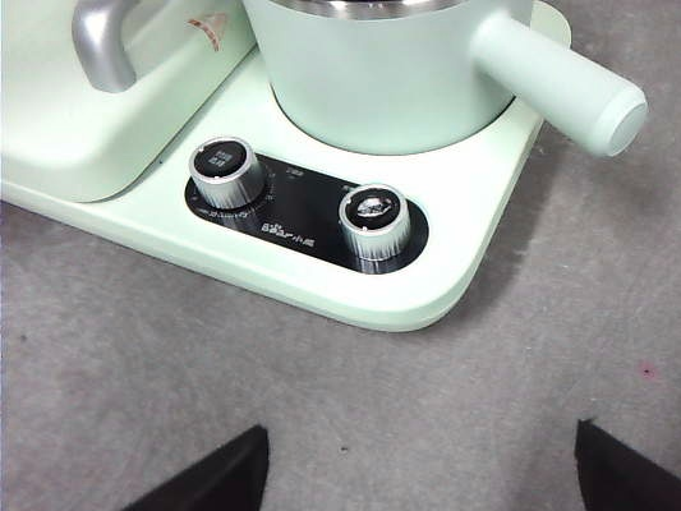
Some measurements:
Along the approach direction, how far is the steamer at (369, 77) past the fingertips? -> 19.2 cm.
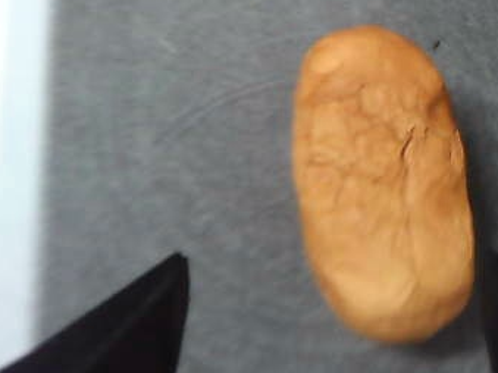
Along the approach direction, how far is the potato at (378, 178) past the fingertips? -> 5.9 cm.
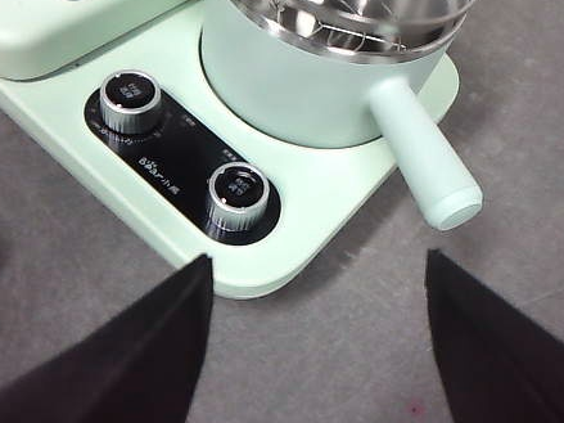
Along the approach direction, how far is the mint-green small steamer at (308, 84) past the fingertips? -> 20.1 cm.
